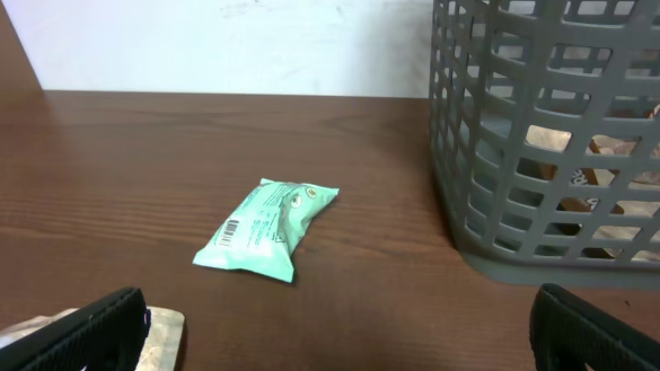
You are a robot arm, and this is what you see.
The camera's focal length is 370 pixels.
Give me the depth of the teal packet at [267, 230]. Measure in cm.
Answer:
29.4
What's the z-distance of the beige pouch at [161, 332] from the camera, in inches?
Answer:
9.9
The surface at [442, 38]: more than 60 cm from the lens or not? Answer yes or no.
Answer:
no
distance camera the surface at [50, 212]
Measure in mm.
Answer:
372
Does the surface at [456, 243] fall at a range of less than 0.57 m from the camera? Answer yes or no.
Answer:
yes
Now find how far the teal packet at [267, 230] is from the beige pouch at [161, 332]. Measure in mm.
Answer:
103
